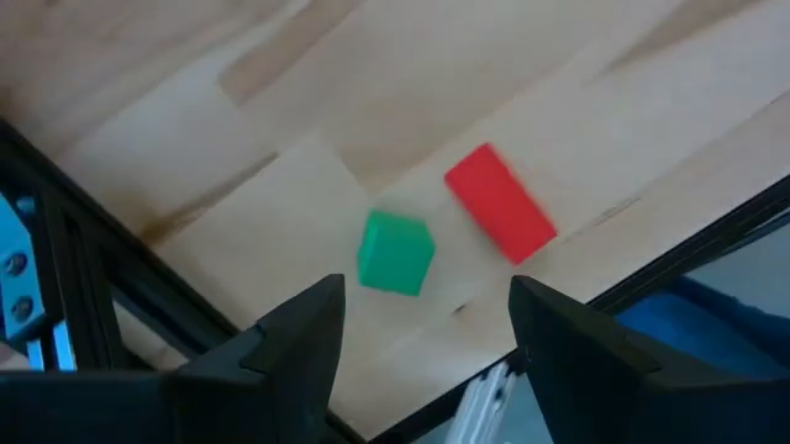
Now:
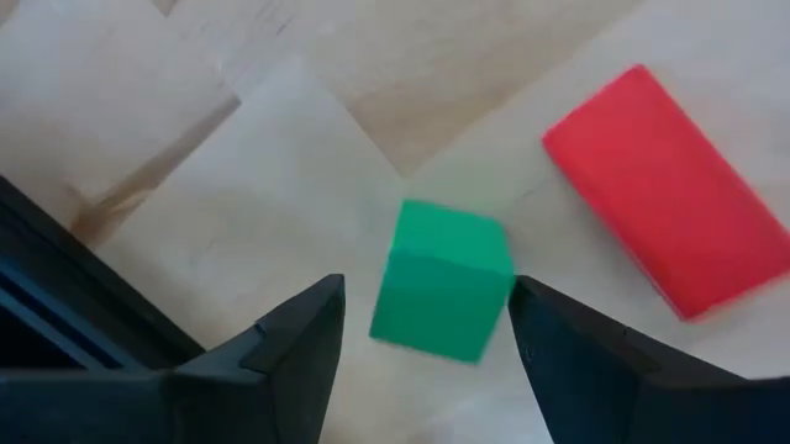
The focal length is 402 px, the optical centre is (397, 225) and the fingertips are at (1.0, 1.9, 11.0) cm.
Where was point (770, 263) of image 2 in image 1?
[545, 236]
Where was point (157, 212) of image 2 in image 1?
[207, 228]
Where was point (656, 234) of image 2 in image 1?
[498, 225]
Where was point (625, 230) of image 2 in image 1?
[484, 223]
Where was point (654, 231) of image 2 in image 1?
[498, 223]
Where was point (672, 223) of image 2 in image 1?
[505, 219]
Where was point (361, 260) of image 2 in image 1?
[344, 248]
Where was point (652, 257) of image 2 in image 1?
[498, 237]
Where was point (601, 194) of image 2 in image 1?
[474, 205]
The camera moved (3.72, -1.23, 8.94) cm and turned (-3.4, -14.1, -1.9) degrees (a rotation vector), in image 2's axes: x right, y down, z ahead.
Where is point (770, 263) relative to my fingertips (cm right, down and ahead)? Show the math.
Same point in image 1: (545, 236)
Lens distortion: small
Without the rotation = (545, 236) rotated by (3.4, 14.1, 1.9) degrees = (671, 219)
Shift in x = 671 - 770 = -99 px
Pixels from centre = 671 - 397 = 274 px
Depth = (focal length × move right - pixels from centre × move ahead) / shift = (402 × 3.72 - 274 × 8.94) / (-99) = (1495.44 - 2449.56) / (-99) = -954.12 / (-99) = 9.6 cm
Right of the camera ≈ 9.1 cm
Down from the camera ≈ 0.9 cm
Offset = (right, down, depth) - fingertips = (9.1, 0.9, 9.6) - (1.0, 1.9, 11.0) = (8.1, -1.0, -1.4) cm
Between the fingers? no
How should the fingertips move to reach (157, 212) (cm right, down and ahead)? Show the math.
Same point in image 1: (207, 228)
Lens distortion: small
Without the rotation = (207, 228) rotated by (3.4, 14.1, 1.9) degrees = (318, 200)
Shift in x = 318 - 157 = 161 px
Pixels from centre = 318 - 397 = -79 px
Depth = (focal length × move right - pixels from centre × move ahead) / shift = (402 × 3.72 - (-79) × 8.94) / 161 = (1495.44 - (-706.26)) / 161 = 2201.7 / 161 = 13.7 cm
Right of the camera = (x - centre x) × depth / focal length = (157 - 397) × 13.7 / 402 = -8.2 cm
Down from the camera = (y - centre y) × depth / focal length = (212 - 225) × 13.7 / 402 = -0.4 cm
Offset = (right, down, depth) - fingertips = (-8.2, -0.4, 13.7) - (1.0, 1.9, 11.0) = (-9.2, -2.3, 2.7) cm
Between the fingers? no
